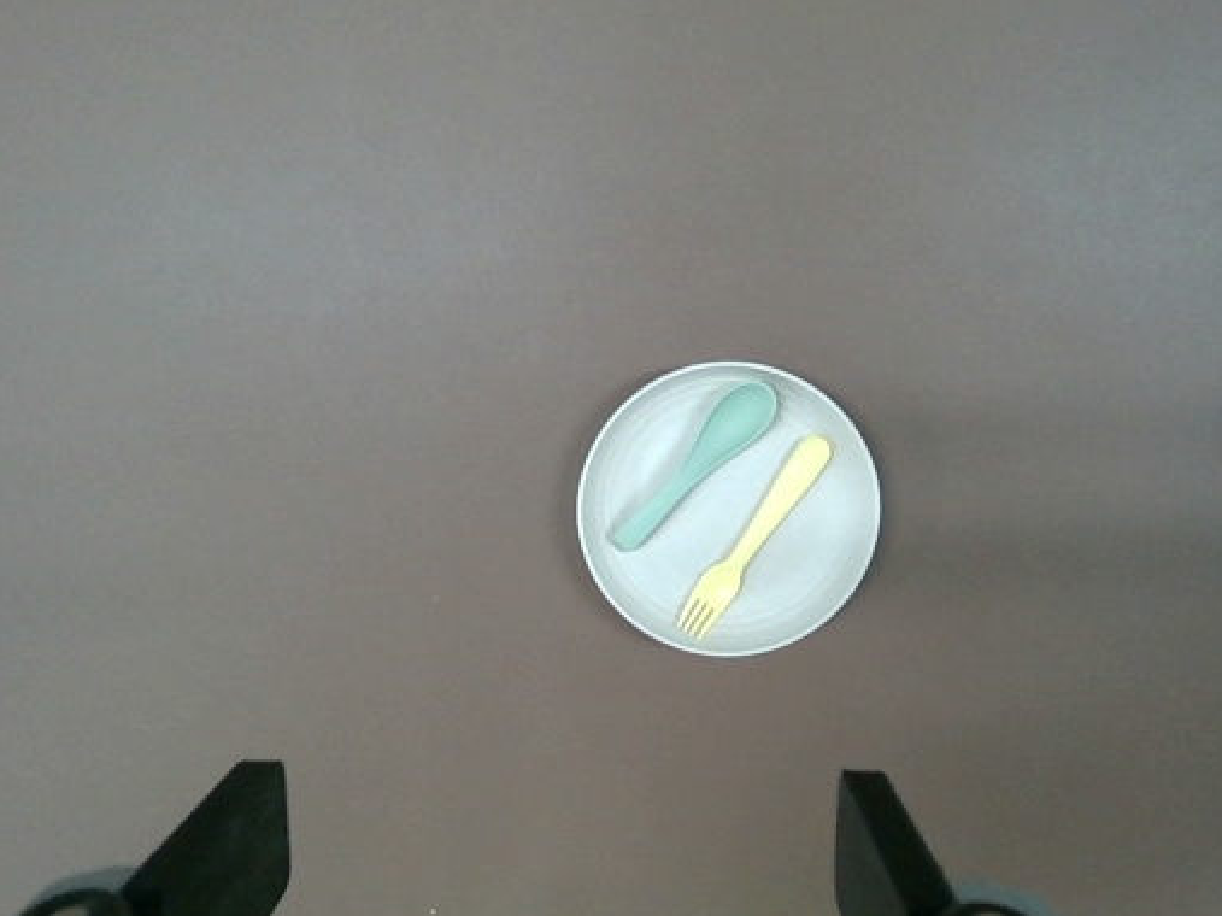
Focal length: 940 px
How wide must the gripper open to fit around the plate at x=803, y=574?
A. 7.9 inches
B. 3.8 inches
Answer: A
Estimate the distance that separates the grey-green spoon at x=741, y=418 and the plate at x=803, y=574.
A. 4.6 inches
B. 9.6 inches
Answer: A
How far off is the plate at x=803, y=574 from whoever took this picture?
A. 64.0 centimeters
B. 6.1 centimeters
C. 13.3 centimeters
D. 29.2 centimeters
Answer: A
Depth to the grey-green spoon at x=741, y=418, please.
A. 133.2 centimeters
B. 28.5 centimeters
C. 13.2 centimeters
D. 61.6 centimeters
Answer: D
